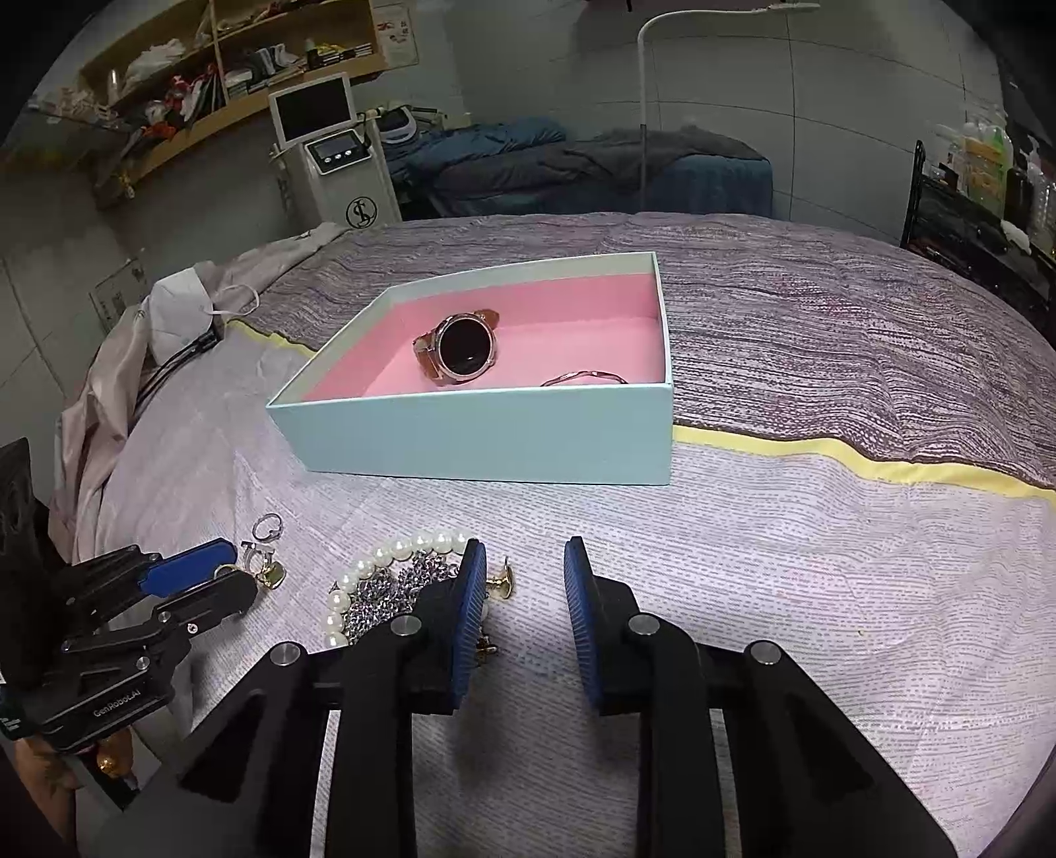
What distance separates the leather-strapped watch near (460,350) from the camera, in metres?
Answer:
Its depth is about 0.237 m.
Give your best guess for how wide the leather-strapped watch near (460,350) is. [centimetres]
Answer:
4.9 cm or so.
